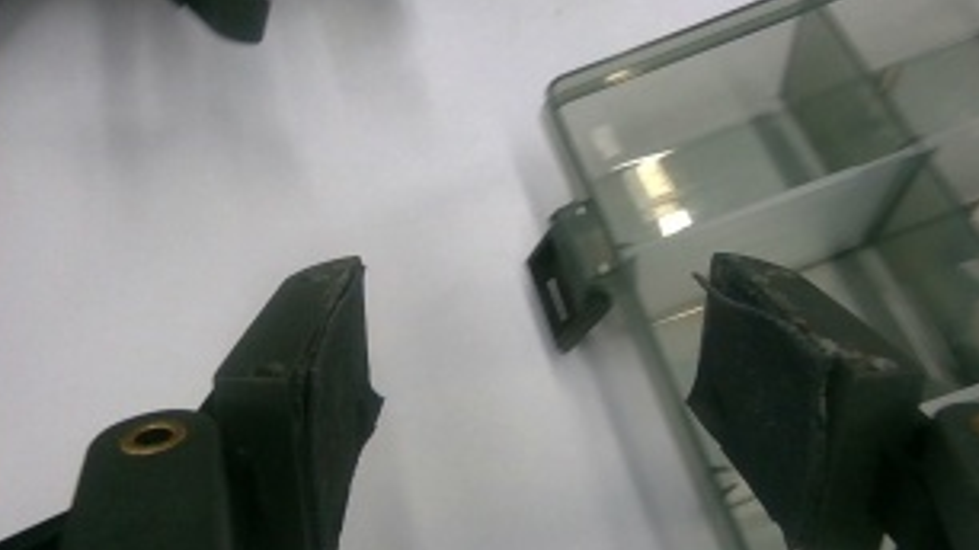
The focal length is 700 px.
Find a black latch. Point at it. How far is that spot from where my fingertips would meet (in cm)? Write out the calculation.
Where the fingertips would meet: at (540, 366), depth ≈ 11.2 cm
Black latch: at (567, 282), depth ≈ 16.6 cm
Forward = object depth - fingertip depth = 16.6 - 11.2 = 5.4 cm
Right of the fingertips ≈ 1.1 cm
Down from the fingertips ≈ -1.7 cm
Total distance = √(forward² + right² + down²) = √(5.4² + 1.1² + (-1.7)²) = 5.8 cm
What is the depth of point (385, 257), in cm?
20.4
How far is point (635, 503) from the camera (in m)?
0.163
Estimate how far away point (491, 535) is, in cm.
16.8
